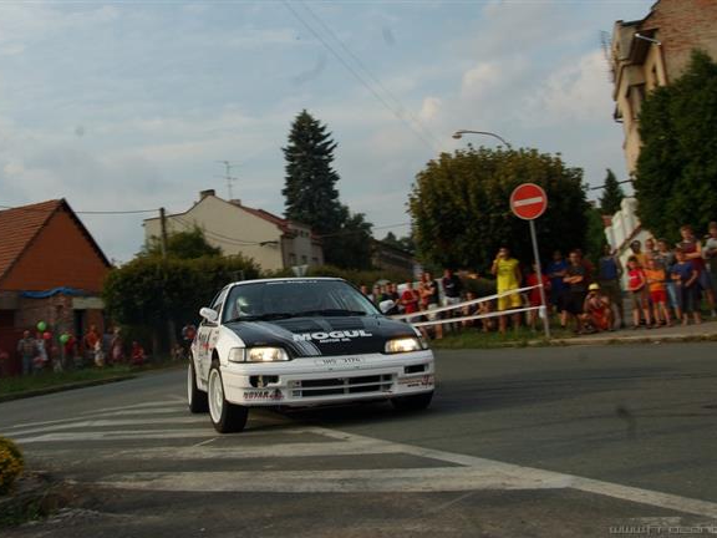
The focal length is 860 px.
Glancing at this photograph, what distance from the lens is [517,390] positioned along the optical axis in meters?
9.69

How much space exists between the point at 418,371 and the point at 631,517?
12.8 feet

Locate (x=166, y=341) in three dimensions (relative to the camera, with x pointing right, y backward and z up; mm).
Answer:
(-8333, -37287, -3156)

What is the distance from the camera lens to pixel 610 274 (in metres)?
17.1

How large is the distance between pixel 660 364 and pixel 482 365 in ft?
10.3

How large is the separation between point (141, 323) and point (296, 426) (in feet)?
99.8

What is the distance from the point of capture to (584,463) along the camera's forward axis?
5.61 metres

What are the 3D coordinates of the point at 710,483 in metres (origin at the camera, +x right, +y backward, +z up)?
(2.02, -4.90, -1.23)

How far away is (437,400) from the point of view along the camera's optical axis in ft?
31.2

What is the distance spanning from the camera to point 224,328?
8657mm

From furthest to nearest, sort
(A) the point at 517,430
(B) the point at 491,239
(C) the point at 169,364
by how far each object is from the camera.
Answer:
(C) the point at 169,364 → (B) the point at 491,239 → (A) the point at 517,430

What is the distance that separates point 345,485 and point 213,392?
339 cm

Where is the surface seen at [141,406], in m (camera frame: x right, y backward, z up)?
(-3.11, -12.33, -1.97)

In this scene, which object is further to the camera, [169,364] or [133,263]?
[133,263]

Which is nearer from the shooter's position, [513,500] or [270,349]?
[513,500]

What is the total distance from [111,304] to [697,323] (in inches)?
1094

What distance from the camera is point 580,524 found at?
432 cm

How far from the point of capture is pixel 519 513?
4596mm

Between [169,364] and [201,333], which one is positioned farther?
[169,364]

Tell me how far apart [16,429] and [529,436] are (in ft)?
24.3

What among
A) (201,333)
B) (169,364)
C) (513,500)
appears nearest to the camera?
(513,500)

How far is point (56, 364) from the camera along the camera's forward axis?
29.9 meters

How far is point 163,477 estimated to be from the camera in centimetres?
634
